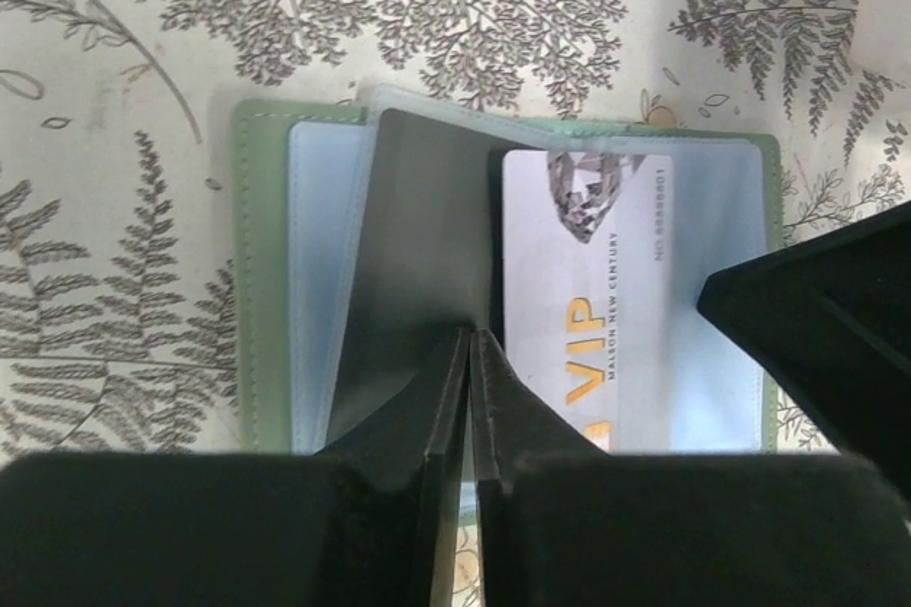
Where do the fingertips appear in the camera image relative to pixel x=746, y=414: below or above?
above

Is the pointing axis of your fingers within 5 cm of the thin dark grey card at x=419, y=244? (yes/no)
yes

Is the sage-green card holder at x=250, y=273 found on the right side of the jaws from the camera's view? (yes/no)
no

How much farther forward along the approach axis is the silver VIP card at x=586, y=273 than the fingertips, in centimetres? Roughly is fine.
2

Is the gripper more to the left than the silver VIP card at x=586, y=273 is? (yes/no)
yes

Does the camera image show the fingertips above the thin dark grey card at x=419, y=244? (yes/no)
no

